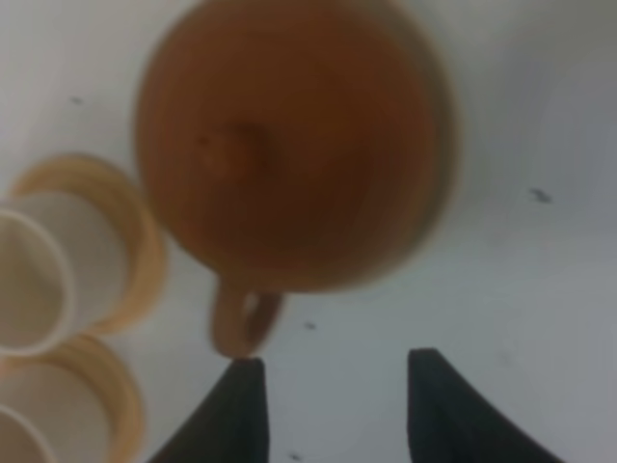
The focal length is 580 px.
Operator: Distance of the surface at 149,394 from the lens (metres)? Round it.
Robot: 0.24
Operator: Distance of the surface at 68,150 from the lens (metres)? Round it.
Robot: 0.23
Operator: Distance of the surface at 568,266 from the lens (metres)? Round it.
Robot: 0.19
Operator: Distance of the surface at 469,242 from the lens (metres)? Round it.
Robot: 0.20
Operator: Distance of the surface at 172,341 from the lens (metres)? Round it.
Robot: 0.24
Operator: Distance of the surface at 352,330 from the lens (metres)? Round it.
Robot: 0.22
